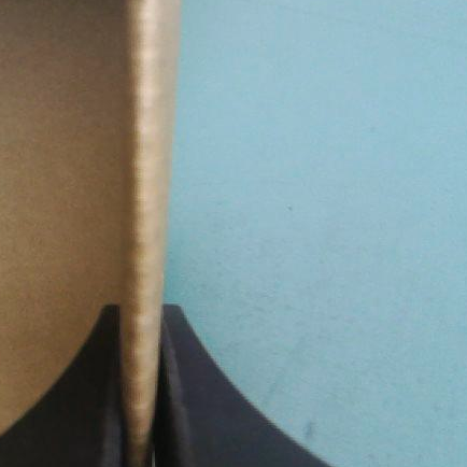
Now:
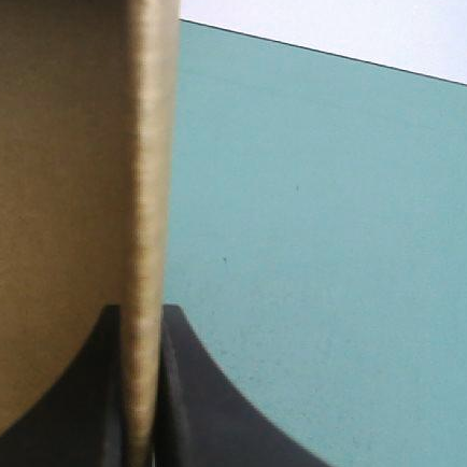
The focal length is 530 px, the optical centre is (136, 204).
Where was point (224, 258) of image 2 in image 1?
[287, 205]
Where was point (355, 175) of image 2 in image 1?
[440, 113]
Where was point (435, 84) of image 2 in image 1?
out of view
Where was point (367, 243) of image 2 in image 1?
[451, 189]
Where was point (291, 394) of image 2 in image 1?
[359, 352]
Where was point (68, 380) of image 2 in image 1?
on the gripper
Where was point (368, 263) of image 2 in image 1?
[452, 211]
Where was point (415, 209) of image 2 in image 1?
out of view
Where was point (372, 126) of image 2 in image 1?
[461, 57]
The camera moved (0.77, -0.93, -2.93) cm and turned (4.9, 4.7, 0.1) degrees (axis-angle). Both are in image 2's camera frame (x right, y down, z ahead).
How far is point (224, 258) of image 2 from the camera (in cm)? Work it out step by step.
In image 1: (287, 205)
Lens distortion: small
With the camera's turn undone = (287, 205) rotated by (-4.9, -4.7, -0.1) degrees = (241, 250)
Parallax in x = 241 - 224 = 17 px
Pixels from centre = 241 - 136 = 105 px
Depth = (focal length * move right - pixels from centre * move ahead) / parallax = (530 * 0.77 - 105 * (-2.93)) / 17 = (408.1 - (-307.65)) / 17 = 715.75 / 17 = 42.1 cm
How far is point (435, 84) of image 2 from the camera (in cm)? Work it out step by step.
In image 1: out of view, so can't triangulate
Depth ≈ 47.9 cm
